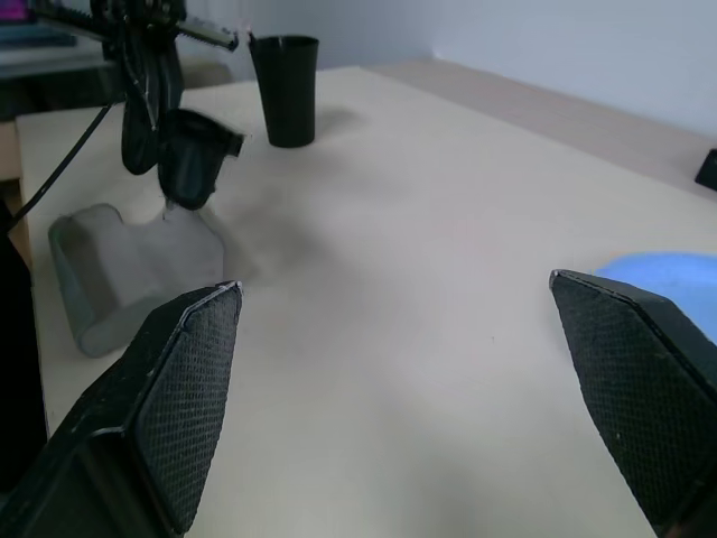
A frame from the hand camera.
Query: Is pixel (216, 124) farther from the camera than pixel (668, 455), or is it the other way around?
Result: Pixel (216, 124).
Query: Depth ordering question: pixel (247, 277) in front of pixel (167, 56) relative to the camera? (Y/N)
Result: N.
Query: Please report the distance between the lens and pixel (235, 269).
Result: 346 millimetres.
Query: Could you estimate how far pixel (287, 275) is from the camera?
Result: 340 millimetres.
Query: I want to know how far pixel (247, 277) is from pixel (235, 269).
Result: 14 millimetres.
